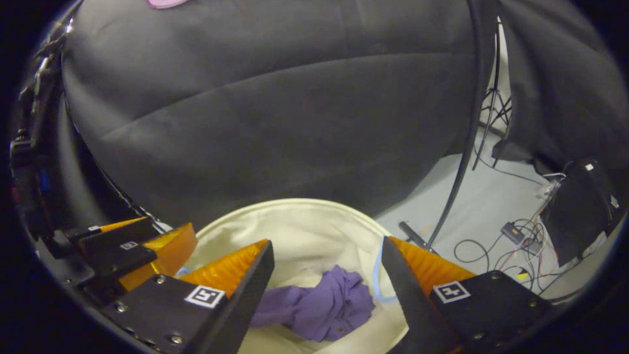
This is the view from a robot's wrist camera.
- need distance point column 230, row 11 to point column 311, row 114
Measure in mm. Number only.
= 361
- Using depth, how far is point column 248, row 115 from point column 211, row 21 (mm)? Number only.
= 283
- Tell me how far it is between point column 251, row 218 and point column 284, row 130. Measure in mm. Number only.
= 265
